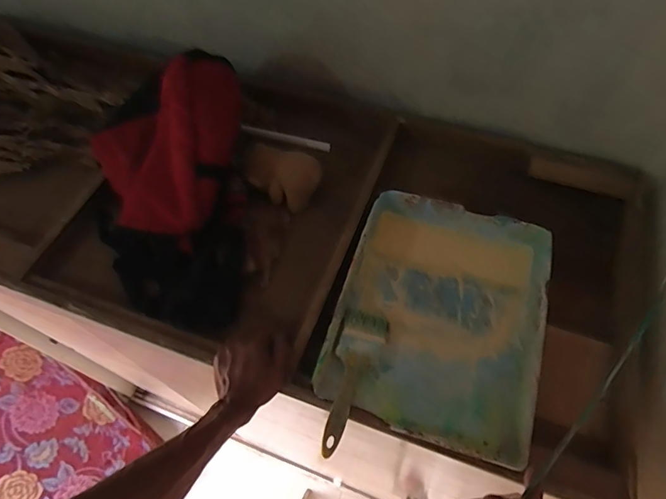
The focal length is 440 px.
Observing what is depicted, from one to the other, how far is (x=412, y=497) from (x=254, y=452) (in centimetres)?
114.0

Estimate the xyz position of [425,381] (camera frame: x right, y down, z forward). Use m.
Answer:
(0.122, 0.173, 0.577)

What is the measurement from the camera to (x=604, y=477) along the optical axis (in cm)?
51.4

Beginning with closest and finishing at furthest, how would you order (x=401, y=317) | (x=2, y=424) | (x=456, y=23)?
(x=401, y=317), (x=456, y=23), (x=2, y=424)

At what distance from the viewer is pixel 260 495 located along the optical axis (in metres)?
2.21

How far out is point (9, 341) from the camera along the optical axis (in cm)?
209.3

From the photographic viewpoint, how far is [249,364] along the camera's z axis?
56.2cm

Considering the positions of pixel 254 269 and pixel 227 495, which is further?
pixel 227 495

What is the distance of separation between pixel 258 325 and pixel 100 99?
58.3cm

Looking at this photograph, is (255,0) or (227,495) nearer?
(255,0)

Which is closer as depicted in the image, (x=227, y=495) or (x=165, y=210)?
(x=165, y=210)

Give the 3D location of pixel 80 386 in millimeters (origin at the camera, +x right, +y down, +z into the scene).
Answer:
(-1316, 716, 2345)

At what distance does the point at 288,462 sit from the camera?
7.397ft

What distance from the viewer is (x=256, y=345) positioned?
1.931ft

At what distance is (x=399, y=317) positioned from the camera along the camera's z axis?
0.64 m

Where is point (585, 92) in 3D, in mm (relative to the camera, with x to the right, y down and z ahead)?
(399, -247, 685)

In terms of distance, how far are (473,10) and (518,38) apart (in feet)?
0.27

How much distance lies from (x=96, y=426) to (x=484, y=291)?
7.867 ft

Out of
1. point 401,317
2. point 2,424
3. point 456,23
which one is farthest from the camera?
point 2,424

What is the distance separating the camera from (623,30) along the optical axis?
60.7 cm

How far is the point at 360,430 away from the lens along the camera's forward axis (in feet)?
7.21

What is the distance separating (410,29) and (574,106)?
29.8 cm

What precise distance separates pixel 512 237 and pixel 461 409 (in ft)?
0.94
